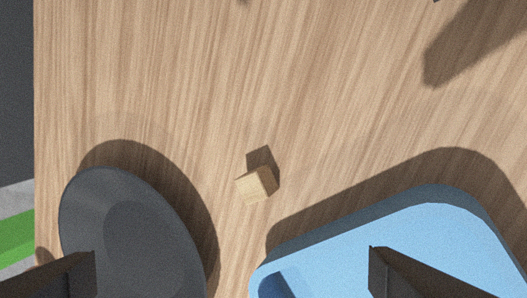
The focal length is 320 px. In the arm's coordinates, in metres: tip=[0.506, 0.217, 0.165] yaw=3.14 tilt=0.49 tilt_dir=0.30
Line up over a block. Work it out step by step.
Block: at (256, 184)
Going straight down, the gripper lands at: (318, 179)
Offset right in the image ≈ -0.036 m
Offset up in the image ≈ -0.003 m
Image right, in the arm's axes = (cos(yaw), sin(yaw)) = (cos(3.14), sin(3.14)) = (-1.000, 0.002)
Image up, in the arm's axes = (-sin(yaw), cos(yaw)) = (-0.002, -1.000)
Move = offset right · image right + offset up · image up = -0.036 · (-1.000, 0.002) + (-0.003) · (-0.002, -1.000) = (0.036, 0.003) m
New position = tip + move = (0.506, 0.217) + (0.036, 0.003) = (0.542, 0.220) m
Length of the move = √(0.036² + 0.003²) = 0.036 m
Lined up before the move (within 0.02 m)? 0.036 ≥ 0.02, so no
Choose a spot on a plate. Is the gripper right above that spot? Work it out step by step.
Plate: at (129, 236)
Going straight down, the gripper lands at: (318, 179)
Offset right in the image ≈ -0.187 m
Offset up in the image ≈ -0.086 m
Image right, in the arm's axes = (cos(yaw), sin(yaw)) = (cos(3.14), sin(3.14)) = (-1.000, 0.002)
Image up, in the arm's axes = (-sin(yaw), cos(yaw)) = (-0.002, -1.000)
Move = offset right · image right + offset up · image up = -0.187 · (-1.000, 0.002) + (-0.086) · (-0.002, -1.000) = (0.187, 0.086) m
New position = tip + move = (0.506, 0.217) + (0.187, 0.086) = (0.693, 0.303) m
Length of the move = √(0.187² + 0.086²) = 0.206 m
Lined up (within 0.02 m)? 0.206 ≥ 0.02, so no
